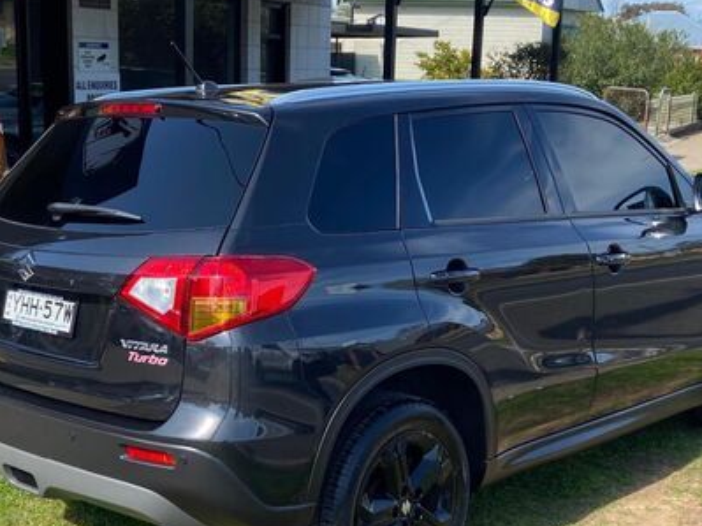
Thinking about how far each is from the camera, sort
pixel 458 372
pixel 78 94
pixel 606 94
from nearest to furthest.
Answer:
pixel 458 372, pixel 78 94, pixel 606 94

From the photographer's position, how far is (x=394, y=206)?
3.79 m

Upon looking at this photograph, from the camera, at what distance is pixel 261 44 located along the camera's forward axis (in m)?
16.9

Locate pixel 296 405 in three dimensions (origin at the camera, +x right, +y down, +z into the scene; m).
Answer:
(-0.16, 0.42, 3.30)

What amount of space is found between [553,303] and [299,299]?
1286 mm

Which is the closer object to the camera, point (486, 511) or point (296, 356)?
point (296, 356)

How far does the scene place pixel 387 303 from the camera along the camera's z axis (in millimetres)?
3588

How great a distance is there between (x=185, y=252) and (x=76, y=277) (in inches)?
15.3

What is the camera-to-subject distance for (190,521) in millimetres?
3305

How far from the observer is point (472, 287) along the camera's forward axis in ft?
12.8

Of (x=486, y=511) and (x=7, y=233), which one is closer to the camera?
(x=7, y=233)

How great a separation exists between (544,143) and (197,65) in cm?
1163

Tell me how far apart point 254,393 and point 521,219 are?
58.6 inches

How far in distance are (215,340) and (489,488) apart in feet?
6.88

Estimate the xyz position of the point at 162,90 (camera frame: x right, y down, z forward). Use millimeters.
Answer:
(-693, -634, 4164)

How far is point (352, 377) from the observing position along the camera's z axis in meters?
3.43

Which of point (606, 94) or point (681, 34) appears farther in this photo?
point (681, 34)

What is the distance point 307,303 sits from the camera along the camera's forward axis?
336 centimetres

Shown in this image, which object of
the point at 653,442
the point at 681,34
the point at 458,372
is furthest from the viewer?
the point at 681,34

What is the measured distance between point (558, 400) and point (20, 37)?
1022 centimetres

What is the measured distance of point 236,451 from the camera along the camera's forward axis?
10.5 ft

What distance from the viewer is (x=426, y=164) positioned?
13.1 ft

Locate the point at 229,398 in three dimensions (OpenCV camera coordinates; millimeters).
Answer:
(-349, 390, 3210)
